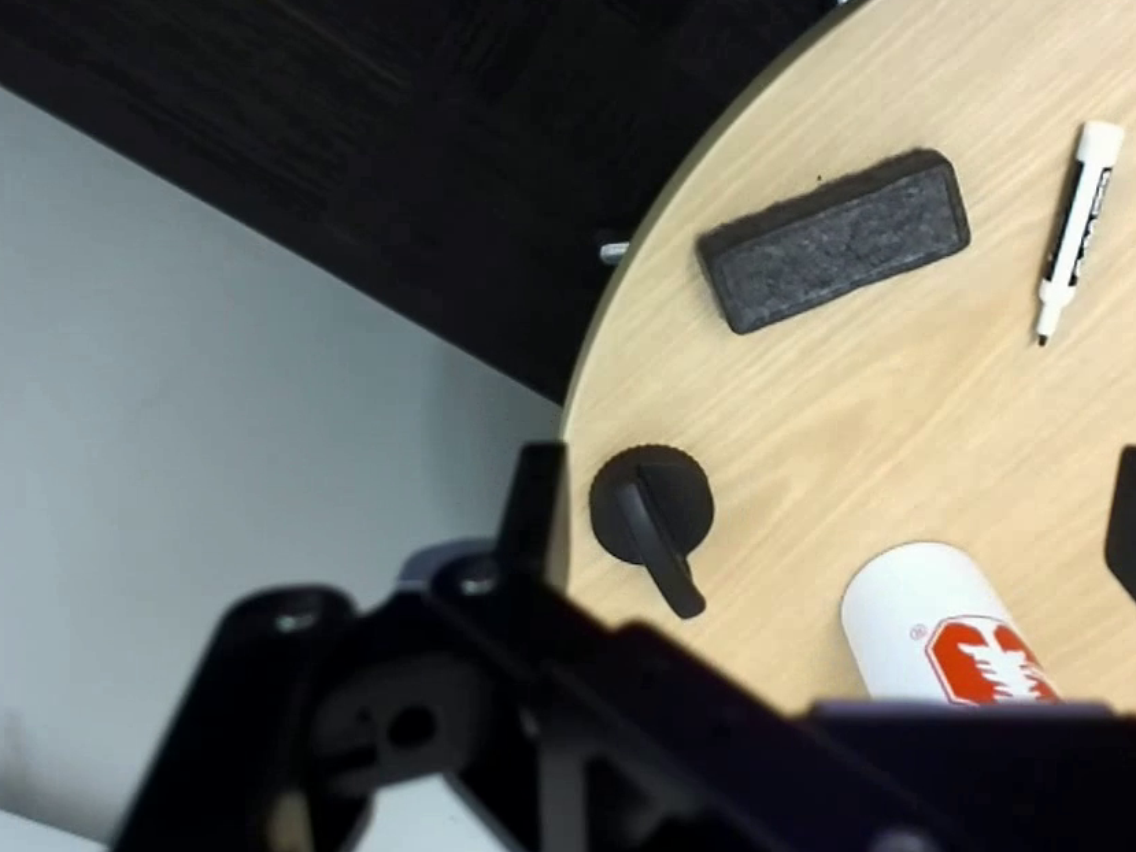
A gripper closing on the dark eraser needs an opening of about 0.05 m.
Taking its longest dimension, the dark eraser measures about 0.12 m.
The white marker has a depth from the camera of 0.49 m.
